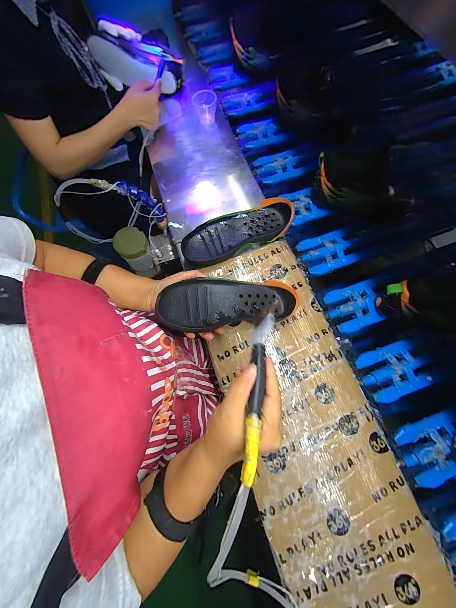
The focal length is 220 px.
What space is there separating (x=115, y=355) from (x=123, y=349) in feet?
0.042

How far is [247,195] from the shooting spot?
0.523 meters

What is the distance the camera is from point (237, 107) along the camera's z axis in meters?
0.657

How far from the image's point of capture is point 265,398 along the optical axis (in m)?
0.214

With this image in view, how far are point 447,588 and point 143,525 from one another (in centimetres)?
43.6

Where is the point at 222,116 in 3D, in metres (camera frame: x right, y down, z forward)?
(-0.016, -0.525, 0.602)

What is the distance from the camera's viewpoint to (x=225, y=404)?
21.0 centimetres

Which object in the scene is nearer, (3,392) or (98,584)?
(3,392)

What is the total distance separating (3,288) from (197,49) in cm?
104.6

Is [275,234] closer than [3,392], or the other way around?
[3,392]

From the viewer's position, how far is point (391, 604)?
11.88 inches

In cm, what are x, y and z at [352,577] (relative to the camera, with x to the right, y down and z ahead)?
(18.0, 39.6, 31.1)

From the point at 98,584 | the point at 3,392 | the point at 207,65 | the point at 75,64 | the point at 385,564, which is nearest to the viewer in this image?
the point at 3,392

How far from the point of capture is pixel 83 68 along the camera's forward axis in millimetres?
529

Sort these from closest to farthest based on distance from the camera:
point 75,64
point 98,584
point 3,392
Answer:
point 3,392 < point 98,584 < point 75,64

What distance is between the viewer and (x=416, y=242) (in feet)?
1.642

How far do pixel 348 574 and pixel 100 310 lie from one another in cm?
50.2

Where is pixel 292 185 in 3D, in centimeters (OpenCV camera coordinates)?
(17.6, -32.2, 58.5)

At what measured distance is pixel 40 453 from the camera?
6.10 inches

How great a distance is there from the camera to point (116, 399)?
19.9 centimetres

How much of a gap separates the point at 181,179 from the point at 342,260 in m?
0.444

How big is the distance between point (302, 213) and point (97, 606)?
26.29 inches

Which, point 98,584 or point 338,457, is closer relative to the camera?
point 98,584
